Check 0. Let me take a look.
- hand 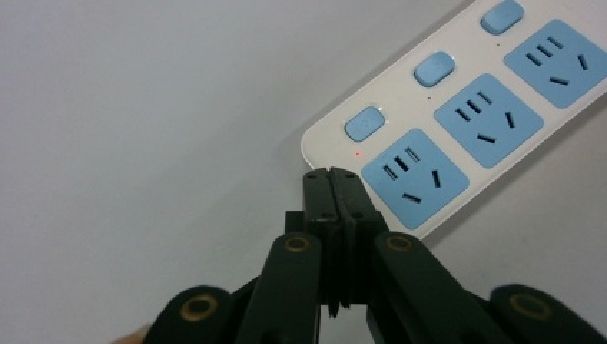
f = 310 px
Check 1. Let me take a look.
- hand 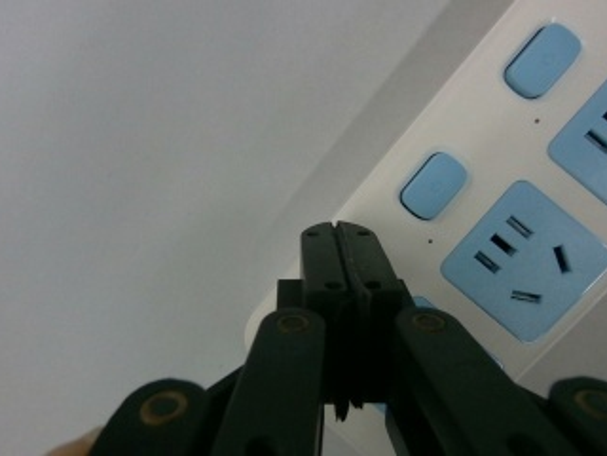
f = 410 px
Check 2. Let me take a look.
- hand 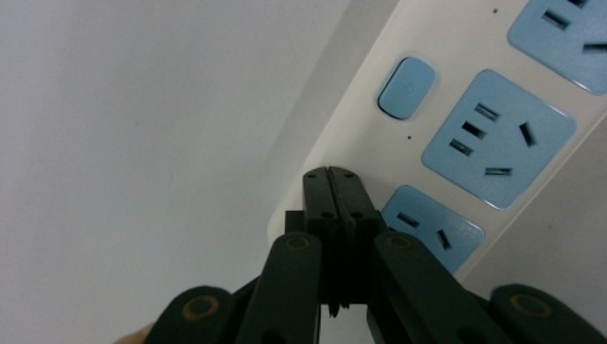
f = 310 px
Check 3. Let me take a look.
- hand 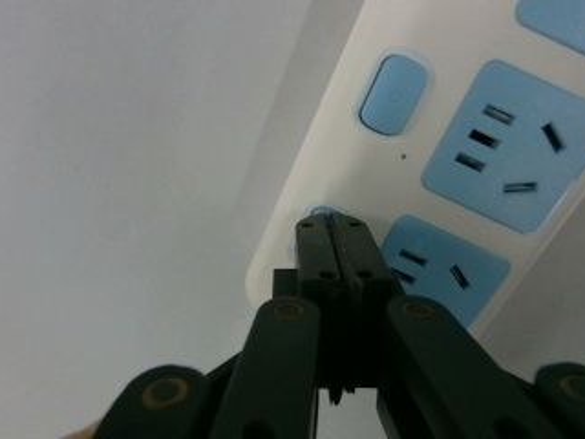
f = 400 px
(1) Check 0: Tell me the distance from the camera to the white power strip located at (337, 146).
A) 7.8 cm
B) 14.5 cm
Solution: B) 14.5 cm
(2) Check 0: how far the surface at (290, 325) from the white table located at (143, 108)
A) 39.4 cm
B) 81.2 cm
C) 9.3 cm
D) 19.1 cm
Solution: D) 19.1 cm
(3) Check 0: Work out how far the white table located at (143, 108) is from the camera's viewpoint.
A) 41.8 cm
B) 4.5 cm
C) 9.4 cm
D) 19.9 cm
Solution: D) 19.9 cm
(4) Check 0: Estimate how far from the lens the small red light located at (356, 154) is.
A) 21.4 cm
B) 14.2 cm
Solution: B) 14.2 cm
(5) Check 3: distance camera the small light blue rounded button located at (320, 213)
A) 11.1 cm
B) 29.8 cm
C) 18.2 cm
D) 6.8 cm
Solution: A) 11.1 cm
